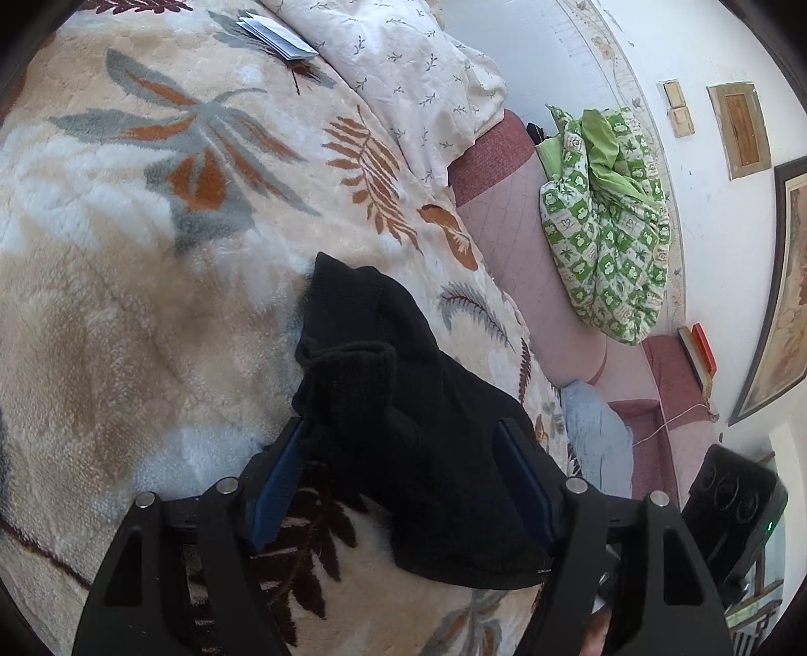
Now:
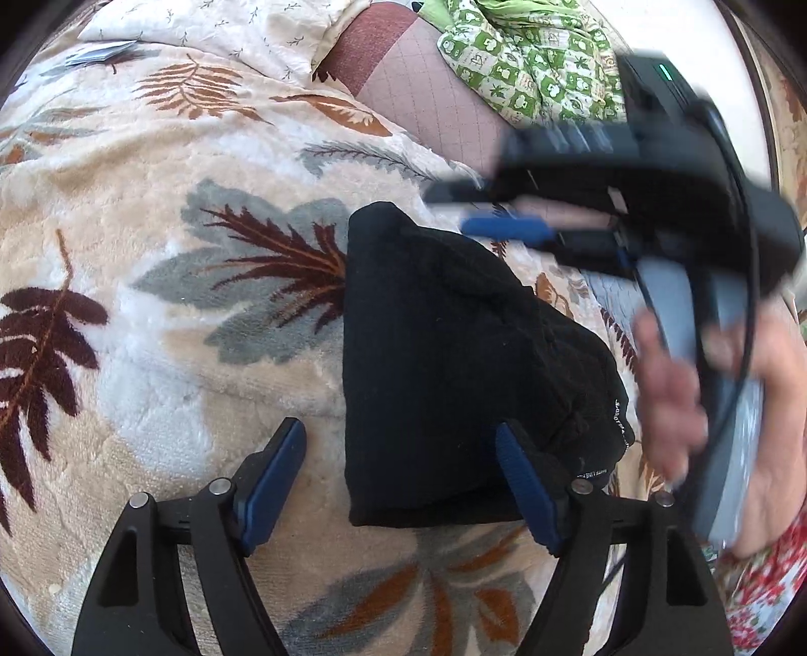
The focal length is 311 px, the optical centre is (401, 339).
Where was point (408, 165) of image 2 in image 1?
[489, 313]
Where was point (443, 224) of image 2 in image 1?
[500, 378]
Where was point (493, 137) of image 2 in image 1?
[543, 284]
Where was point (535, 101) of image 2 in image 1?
[590, 270]
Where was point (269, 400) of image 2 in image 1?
hidden
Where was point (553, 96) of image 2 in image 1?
[606, 273]
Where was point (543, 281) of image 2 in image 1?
[539, 421]
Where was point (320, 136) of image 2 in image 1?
[446, 275]
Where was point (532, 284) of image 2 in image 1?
[534, 423]
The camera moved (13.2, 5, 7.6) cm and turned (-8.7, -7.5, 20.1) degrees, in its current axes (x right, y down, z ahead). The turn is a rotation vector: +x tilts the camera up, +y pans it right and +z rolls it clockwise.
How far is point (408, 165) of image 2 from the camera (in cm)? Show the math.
Same point in image 1: (489, 313)
Lens distortion: too large to triangulate
Depth by eye ≈ 31.4 cm
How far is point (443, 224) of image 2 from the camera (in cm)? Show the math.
Same point in image 1: (500, 378)
Lens distortion: small
Without the rotation = (500, 378) rotated by (8.7, 7.5, -20.1) degrees = (546, 287)
Shift in x = 546 - 443 = 103 px
Pixels from centre = 546 - 401 = 145 px
Depth = (focal length × move right - pixels from centre × move ahead) / shift = (311 × 13.2 - 145 × 7.6) / 103 = (4105.2 - 1102) / 103 = 3003.2 / 103 = 29.2 cm
